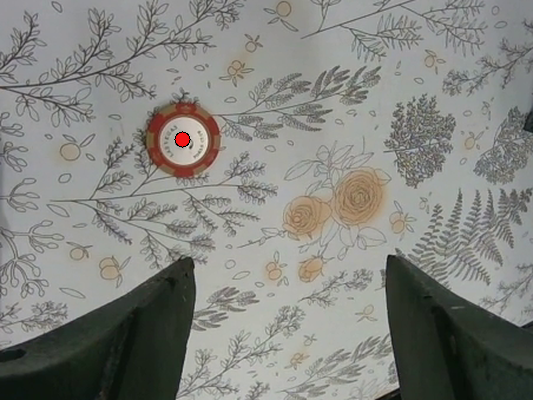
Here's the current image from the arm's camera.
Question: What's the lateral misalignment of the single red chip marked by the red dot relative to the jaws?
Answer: To line the gripper up with the single red chip marked by the red dot, it needs to move 58 millimetres left.

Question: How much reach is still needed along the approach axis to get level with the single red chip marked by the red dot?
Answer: Looking down the gripper's axis, the fingertips are behind the single red chip marked by the red dot by 107 millimetres.

